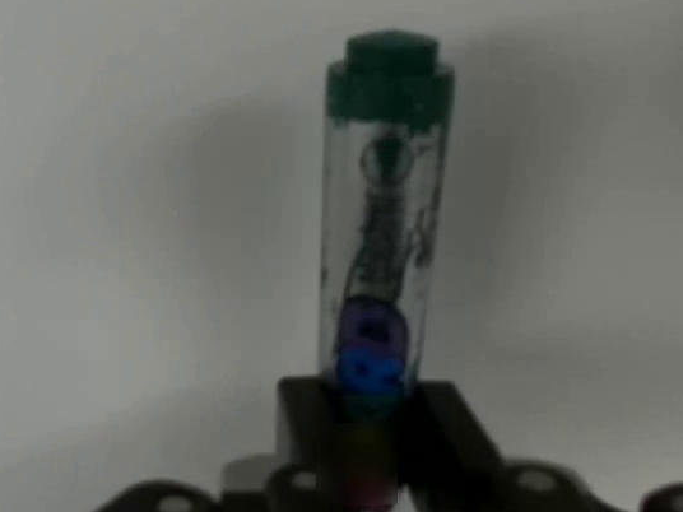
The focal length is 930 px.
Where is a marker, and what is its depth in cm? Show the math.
Pixel: (386, 190)
Opposite edges: (321, 285), (428, 291)
Size in pixels = √((428 − 321)² + (291 − 285)²) = 107 px
Physical size ≈ 1.8 cm
Distance from the camera = focal length × physical size ÷ size in pixels = 930 × 1.8 ÷ 107 = 15.6 cm
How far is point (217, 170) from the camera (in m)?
0.182
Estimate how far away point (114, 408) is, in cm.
20.3
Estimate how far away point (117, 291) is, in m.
0.193
